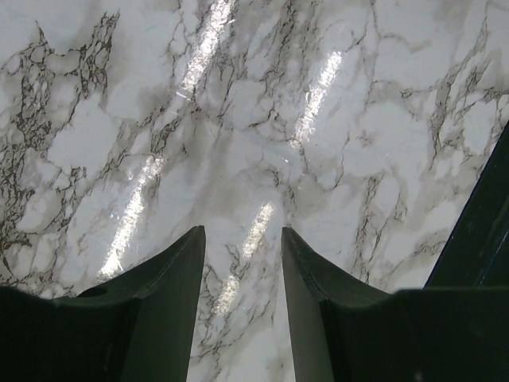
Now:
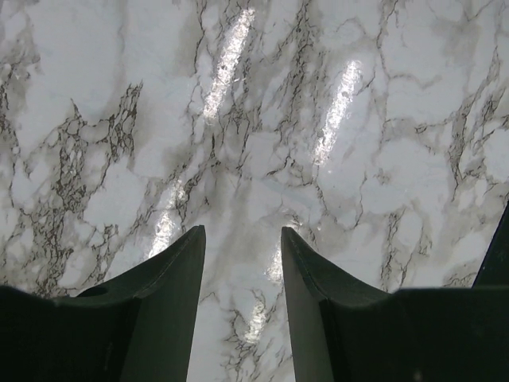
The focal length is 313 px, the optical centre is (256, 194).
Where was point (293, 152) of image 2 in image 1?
[278, 105]
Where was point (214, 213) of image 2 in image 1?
[191, 163]
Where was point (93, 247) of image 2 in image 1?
[57, 189]
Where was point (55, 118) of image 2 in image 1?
[16, 41]
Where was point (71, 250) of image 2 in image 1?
[33, 191]
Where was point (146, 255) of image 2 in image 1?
[117, 204]
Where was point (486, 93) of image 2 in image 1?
[471, 64]
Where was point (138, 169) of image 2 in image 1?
[111, 108]
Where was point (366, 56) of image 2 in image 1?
[359, 12]
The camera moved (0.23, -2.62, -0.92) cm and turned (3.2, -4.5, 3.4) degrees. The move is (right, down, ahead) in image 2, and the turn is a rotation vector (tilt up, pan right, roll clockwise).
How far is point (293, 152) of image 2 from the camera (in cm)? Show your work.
Match in image 1: (278, 105)
Lens distortion: small
Without the rotation = (278, 105) rotated by (-3.2, 4.5, -3.4) degrees = (298, 121)
Parallax in y = 121 - 152 = -31 px
Pixels from centre = 121 - 194 = -73 px
Depth = (focal length · move down - pixels from centre · move ahead) / parallax = (313 · (-2.62) - (-73) · (-0.92)) / (-31) = (-820.06 - 67.16) / (-31) = -887.22 / (-31) = 28.6 cm
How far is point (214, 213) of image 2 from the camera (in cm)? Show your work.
Match in image 1: (191, 163)
Lens distortion: small
Without the rotation = (191, 163) rotated by (-3.2, 4.5, -3.4) degrees = (215, 184)
Parallax in y = 184 - 213 = -29 px
Pixels from centre = 184 - 194 = -10 px
Depth = (focal length · move down - pixels from centre · move ahead) / parallax = (313 · (-2.62) - (-10) · (-0.92)) / (-29) = (-820.06 - 9.2) / (-29) = -829.26 / (-29) = 28.6 cm
